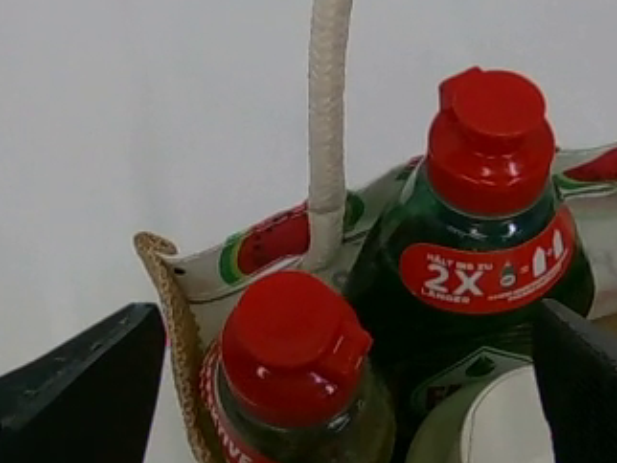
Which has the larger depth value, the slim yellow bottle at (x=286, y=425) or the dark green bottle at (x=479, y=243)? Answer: The dark green bottle
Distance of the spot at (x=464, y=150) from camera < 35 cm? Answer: Yes
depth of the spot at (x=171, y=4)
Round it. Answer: 48 cm
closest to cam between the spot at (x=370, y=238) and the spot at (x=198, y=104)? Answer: The spot at (x=370, y=238)
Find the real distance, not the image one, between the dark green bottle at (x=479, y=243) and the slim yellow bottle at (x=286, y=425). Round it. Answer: 7 cm
